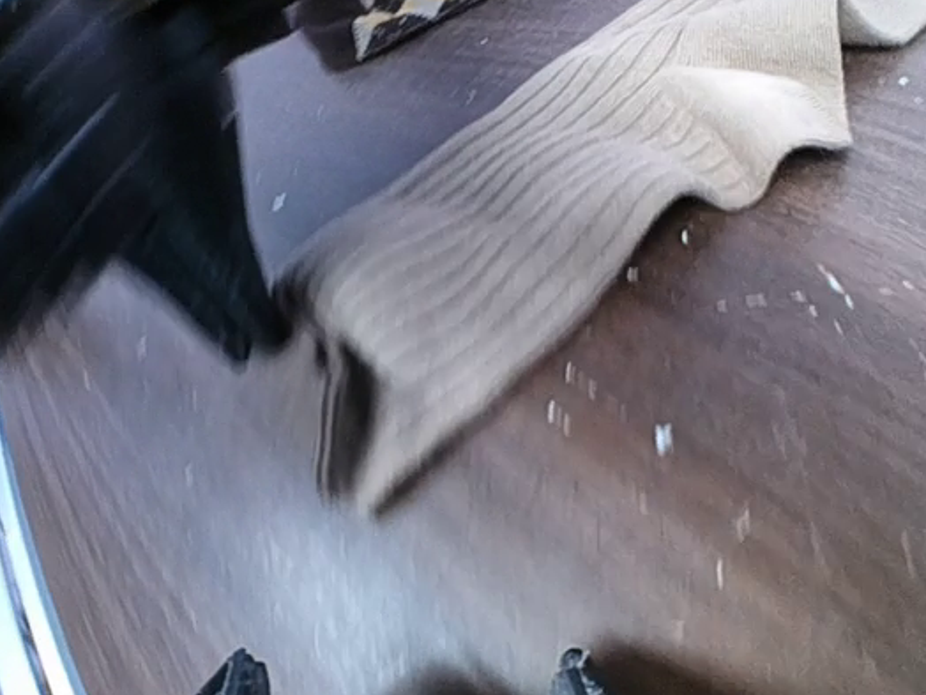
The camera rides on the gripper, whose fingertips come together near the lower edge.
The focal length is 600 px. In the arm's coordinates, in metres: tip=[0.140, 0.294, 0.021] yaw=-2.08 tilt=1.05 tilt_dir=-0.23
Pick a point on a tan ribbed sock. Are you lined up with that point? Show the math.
Tan ribbed sock: pixel (456, 276)
Where the gripper would land, going straight down: (442, 685)
Error right in the picture ≈ 0.011 m
Error up in the picture ≈ 0.091 m
Picture right, in the arm's axes = (cos(yaw), sin(yaw)) = (cos(-2.08), sin(-2.08)) = (-0.487, -0.873)
Picture up, in the arm's axes = (-sin(yaw), cos(yaw)) = (0.873, -0.487)
Move = error right × picture right + error up × picture up = 0.011 × (-0.487, -0.873) + 0.091 × (0.873, -0.487) = (0.074, -0.054) m
New position = tip + move = (0.140, 0.294) + (0.074, -0.054) = (0.214, 0.240) m
Distance to move = √(0.074² + (-0.054)²) = 0.092 m
Lined up (within 0.02 m)? 0.092 ≥ 0.02, so no
